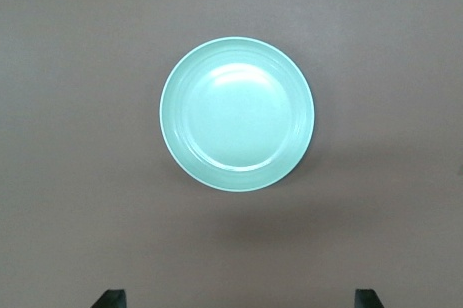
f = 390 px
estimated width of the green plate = 197 mm
